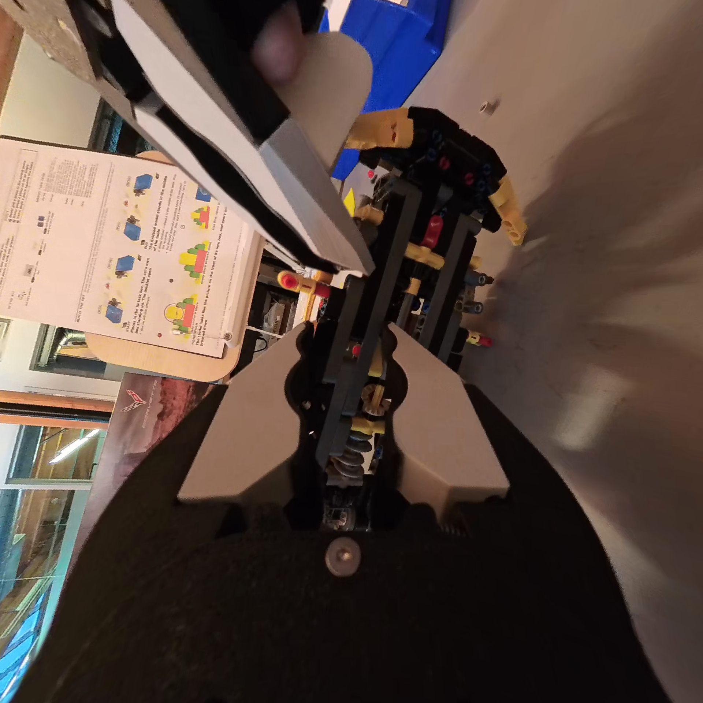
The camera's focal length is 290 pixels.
Of the upright instruction sheet at 114,243 and the surface at 340,420, which sits deeper in the scene? Tell me briefly. Farther: the upright instruction sheet at 114,243
how far is it the surface at 340,420 to the upright instruction sheet at 114,243
Tell me briefly. Best guess: 520 millimeters.
Which of the surface at 638,536 and the surface at 555,144 is the camera farther from? Answer in a sentence. The surface at 555,144, it's more distant.
